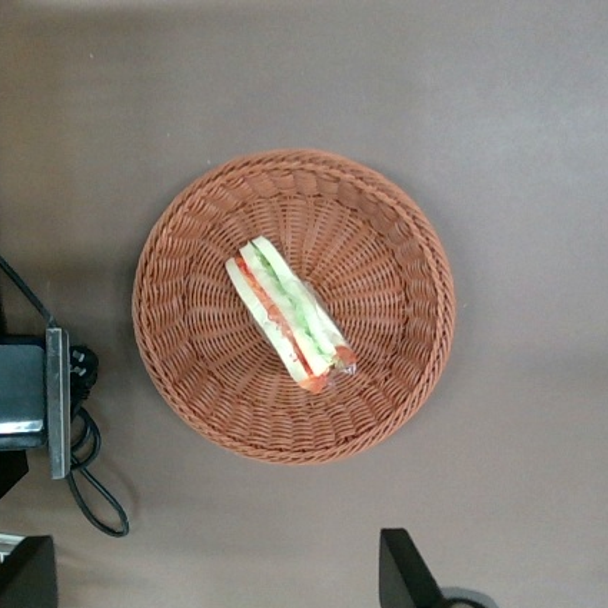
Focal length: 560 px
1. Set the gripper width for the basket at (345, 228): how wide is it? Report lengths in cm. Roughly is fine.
It's about 29 cm across.
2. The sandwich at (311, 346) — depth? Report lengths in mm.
Approximately 452 mm.
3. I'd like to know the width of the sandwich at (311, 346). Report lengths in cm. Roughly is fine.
It's about 5 cm across.
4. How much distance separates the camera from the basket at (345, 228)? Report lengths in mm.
Estimated at 522 mm.
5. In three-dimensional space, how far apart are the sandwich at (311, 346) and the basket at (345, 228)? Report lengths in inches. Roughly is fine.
Close to 5 in.
